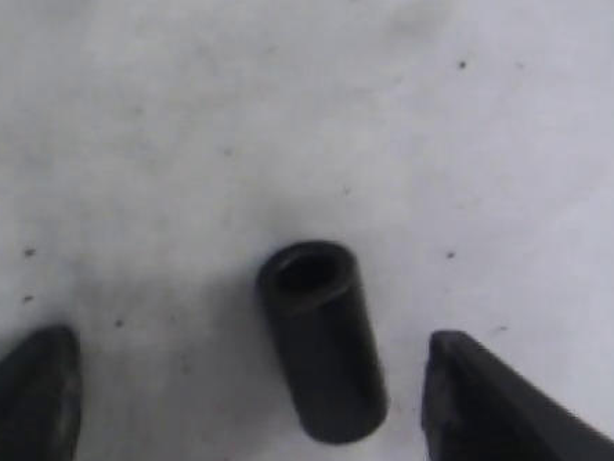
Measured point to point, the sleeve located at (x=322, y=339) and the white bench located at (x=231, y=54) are 53 mm apart.
